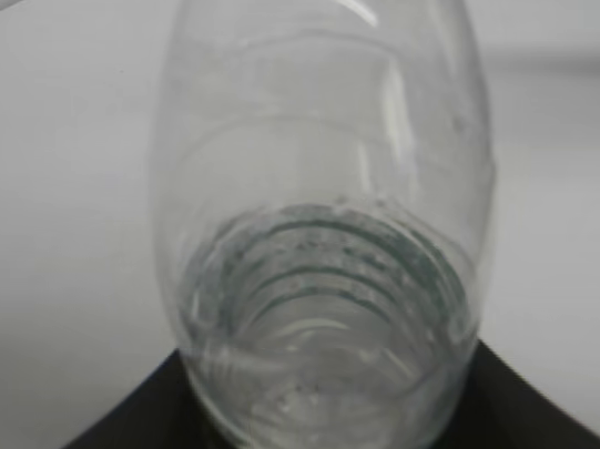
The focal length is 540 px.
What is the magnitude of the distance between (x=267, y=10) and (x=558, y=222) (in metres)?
0.310

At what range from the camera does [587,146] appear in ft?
0.946

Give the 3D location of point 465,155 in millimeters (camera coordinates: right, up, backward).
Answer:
(92, 38, -299)

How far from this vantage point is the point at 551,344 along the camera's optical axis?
188 mm

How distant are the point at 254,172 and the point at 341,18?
225 millimetres

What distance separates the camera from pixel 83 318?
0.686 feet

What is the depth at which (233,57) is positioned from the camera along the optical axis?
39.1 cm

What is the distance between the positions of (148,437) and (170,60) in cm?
35.8

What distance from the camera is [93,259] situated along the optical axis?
0.235m

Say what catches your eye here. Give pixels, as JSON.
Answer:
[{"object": "bottle", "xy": [324, 246]}]

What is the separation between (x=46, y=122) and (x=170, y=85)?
0.261ft

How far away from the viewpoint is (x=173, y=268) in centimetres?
23.1

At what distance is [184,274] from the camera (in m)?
0.229

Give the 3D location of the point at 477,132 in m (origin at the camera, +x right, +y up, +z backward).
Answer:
(0.104, 0.054, -0.314)

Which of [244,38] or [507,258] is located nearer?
[507,258]

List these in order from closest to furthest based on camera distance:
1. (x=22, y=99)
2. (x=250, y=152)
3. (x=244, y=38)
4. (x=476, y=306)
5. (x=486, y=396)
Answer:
1. (x=486, y=396)
2. (x=476, y=306)
3. (x=250, y=152)
4. (x=22, y=99)
5. (x=244, y=38)

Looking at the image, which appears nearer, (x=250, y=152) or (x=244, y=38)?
(x=250, y=152)

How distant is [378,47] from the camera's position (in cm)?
41.4
